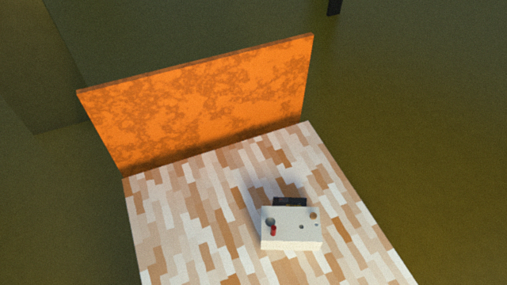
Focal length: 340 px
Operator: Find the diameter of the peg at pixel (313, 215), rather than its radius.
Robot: 2.3cm
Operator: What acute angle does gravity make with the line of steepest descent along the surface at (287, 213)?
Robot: 90°
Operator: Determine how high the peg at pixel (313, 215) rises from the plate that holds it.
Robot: 0.8cm
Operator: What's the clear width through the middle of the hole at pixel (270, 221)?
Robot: 3.4cm
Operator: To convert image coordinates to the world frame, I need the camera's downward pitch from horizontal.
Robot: 52°
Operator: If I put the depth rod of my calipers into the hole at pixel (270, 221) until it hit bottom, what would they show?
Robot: 6.4cm
